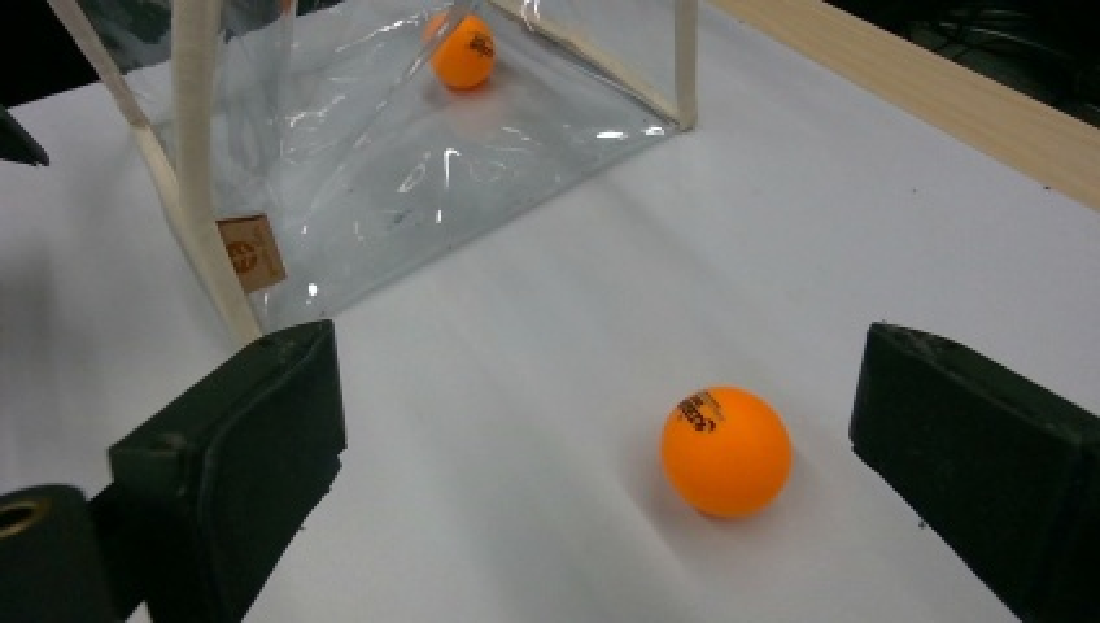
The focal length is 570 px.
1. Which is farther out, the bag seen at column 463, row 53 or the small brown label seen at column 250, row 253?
Comparing how far the bag seen at column 463, row 53 and the small brown label seen at column 250, row 253 are from the camera, the farther is the bag.
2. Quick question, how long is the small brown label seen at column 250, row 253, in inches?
Measured along its longest side, the small brown label seen at column 250, row 253 is about 1.1 in.
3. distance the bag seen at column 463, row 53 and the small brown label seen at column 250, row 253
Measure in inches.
The Euclidean distance from the bag seen at column 463, row 53 to the small brown label seen at column 250, row 253 measures 7.0 in.
